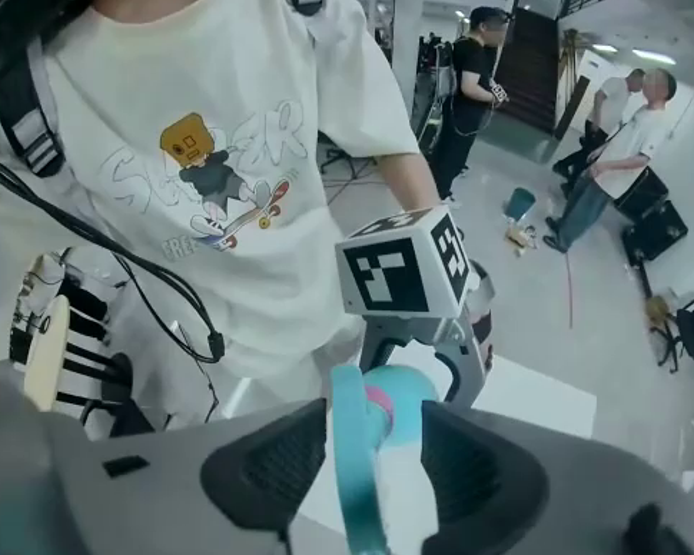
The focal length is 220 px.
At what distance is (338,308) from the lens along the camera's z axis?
43.1 centimetres

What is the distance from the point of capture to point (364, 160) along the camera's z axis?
8.174 ft

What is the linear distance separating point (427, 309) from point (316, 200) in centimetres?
24.2

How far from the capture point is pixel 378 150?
300 mm

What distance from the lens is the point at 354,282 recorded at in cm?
15.1

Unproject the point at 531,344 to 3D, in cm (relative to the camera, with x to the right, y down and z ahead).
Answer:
(139.4, 48.4, 124.3)

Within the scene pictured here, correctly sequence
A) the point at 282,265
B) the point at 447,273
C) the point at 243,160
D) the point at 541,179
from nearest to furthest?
the point at 447,273 → the point at 243,160 → the point at 282,265 → the point at 541,179

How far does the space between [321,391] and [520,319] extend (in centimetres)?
160.3

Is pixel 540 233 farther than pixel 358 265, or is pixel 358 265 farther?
pixel 540 233

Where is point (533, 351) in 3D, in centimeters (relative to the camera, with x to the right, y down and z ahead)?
(138.8, 53.2, 121.3)

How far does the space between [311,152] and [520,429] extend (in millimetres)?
310

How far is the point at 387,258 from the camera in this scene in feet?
0.42

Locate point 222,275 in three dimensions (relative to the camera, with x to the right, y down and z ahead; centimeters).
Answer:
(-15.6, -0.5, 25.6)

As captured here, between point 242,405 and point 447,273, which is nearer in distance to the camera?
point 447,273

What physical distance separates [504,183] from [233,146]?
310.2cm

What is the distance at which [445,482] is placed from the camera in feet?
0.22

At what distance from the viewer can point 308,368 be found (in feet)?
1.83

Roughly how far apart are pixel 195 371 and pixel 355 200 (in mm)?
2029

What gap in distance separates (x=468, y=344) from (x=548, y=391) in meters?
0.66

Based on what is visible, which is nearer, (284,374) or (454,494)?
(454,494)

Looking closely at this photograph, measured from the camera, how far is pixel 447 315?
119 mm

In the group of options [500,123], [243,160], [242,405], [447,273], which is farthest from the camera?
[500,123]

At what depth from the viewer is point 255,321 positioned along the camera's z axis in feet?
1.07
